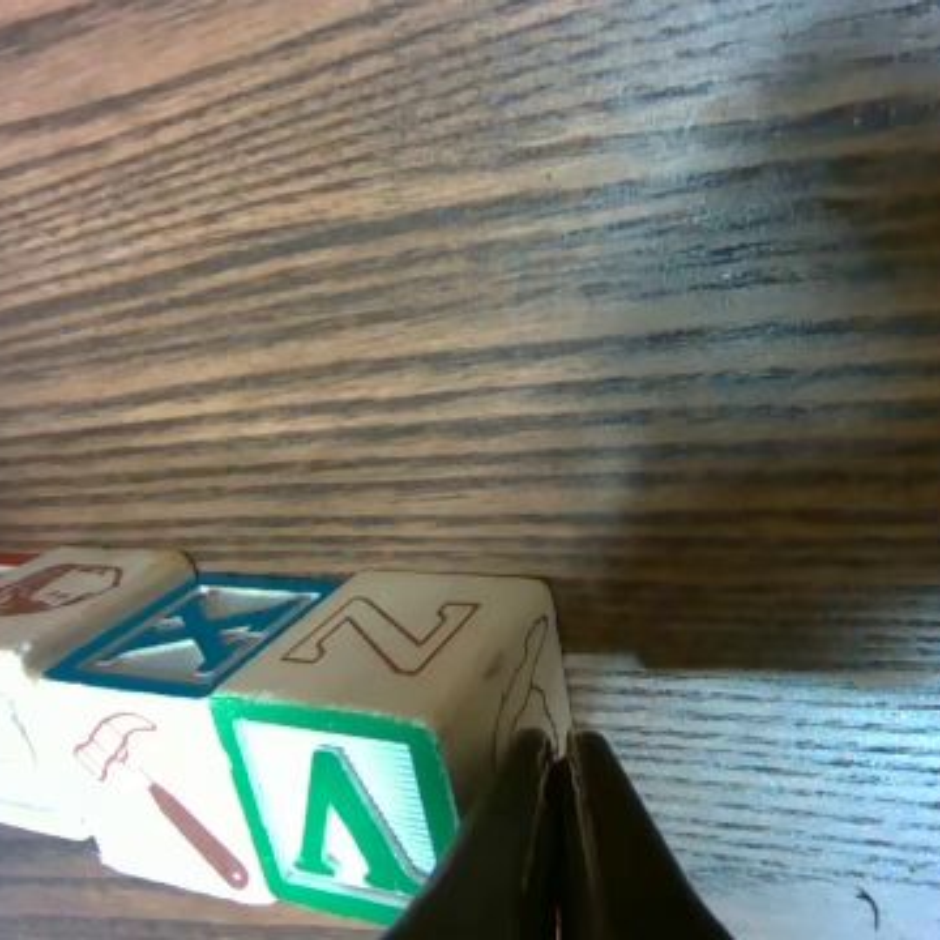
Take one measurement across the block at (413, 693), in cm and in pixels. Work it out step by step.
Real size ≈ 4.4 cm
Opposite edges: (259, 853), (522, 581)
Apparent size = √((522 - 259)² + (853 - 581)²) = 378 px
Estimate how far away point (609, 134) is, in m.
0.09
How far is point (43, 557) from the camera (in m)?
0.14
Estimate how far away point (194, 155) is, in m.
0.11
